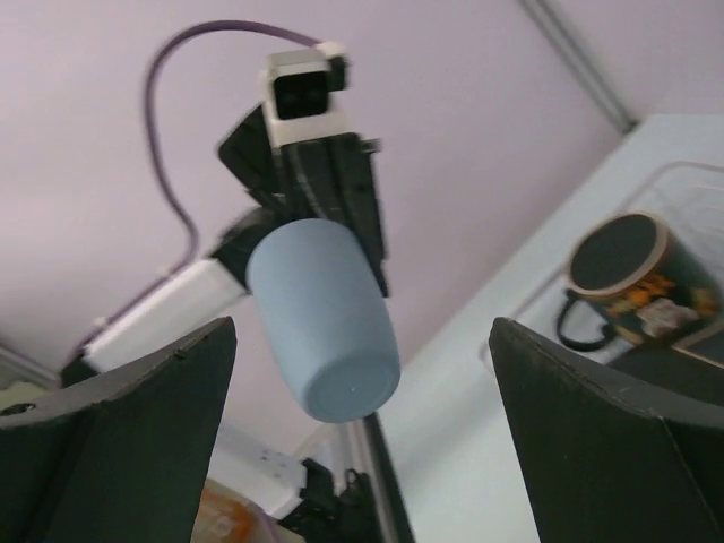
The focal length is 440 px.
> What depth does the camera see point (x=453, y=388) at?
0.699 m
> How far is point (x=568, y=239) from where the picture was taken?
0.711 m
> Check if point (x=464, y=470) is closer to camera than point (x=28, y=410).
Nope
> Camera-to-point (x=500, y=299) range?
0.749 m
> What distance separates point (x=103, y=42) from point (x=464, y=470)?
0.761 m
